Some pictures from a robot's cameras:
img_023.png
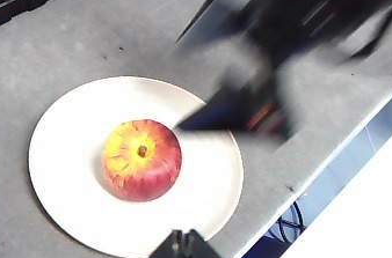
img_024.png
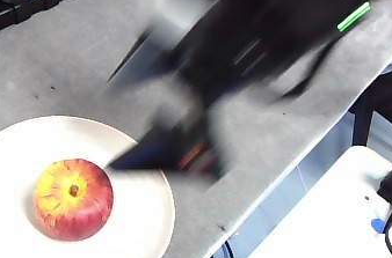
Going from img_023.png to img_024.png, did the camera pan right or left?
right
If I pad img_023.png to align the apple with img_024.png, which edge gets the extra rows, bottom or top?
top
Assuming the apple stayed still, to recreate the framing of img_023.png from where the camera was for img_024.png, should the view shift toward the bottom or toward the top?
toward the bottom
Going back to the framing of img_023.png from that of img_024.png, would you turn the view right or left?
left
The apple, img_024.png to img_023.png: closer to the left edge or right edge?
right edge
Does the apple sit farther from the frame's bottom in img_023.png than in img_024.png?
yes
